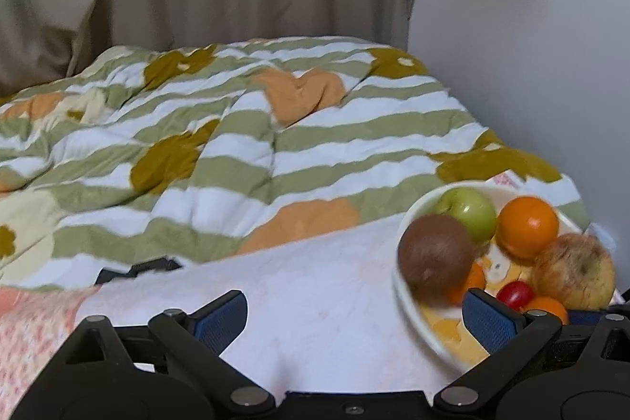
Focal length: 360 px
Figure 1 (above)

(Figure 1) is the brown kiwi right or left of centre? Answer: right
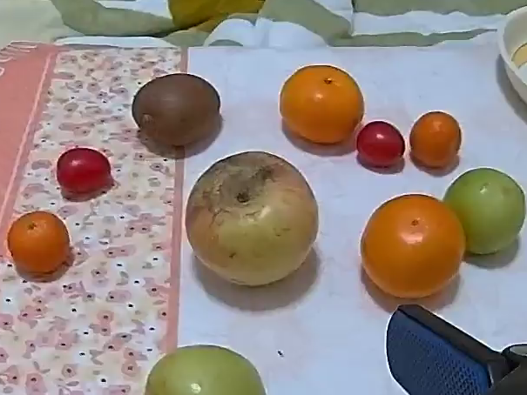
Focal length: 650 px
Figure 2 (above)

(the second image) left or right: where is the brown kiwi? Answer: left
